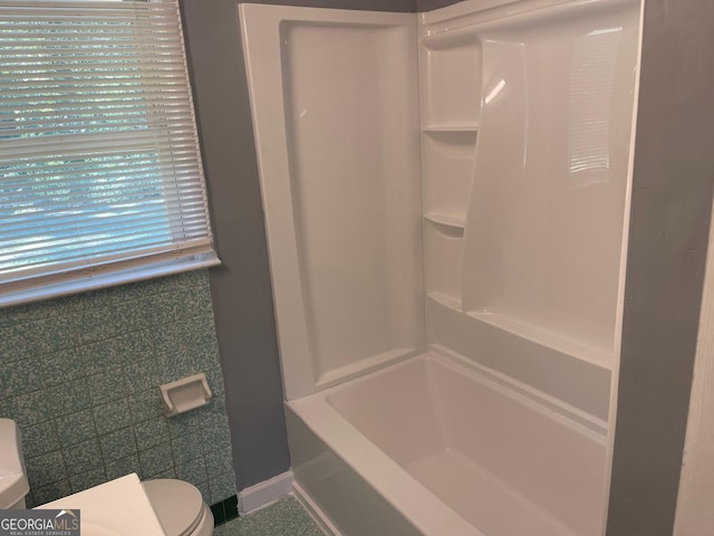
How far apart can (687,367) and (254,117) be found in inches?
64.0

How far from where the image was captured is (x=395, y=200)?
2311mm

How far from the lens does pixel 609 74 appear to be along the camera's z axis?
165 centimetres

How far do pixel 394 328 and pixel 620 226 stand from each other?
3.52 feet

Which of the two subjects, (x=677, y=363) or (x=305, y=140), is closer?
(x=677, y=363)

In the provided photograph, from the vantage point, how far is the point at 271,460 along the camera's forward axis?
2248 millimetres

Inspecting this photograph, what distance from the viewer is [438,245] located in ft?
7.77

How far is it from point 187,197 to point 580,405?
156cm

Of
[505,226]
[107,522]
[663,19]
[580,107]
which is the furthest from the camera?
[505,226]

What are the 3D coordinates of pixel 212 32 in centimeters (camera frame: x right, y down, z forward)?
(-48, -77, 177)

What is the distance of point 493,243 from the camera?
7.02 ft

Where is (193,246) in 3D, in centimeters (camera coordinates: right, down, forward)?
(-58, -8, 188)

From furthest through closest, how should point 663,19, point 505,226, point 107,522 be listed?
point 505,226
point 107,522
point 663,19

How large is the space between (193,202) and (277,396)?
0.86m

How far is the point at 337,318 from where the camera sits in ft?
7.39

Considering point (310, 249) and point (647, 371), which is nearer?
point (647, 371)

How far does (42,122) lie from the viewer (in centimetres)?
157

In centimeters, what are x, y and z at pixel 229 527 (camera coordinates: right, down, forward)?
(-51, 103, 213)

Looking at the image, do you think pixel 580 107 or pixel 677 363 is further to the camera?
pixel 580 107

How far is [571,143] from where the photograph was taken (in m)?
1.81

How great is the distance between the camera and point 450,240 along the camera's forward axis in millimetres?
2311

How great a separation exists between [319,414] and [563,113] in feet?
4.60

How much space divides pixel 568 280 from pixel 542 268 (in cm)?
11
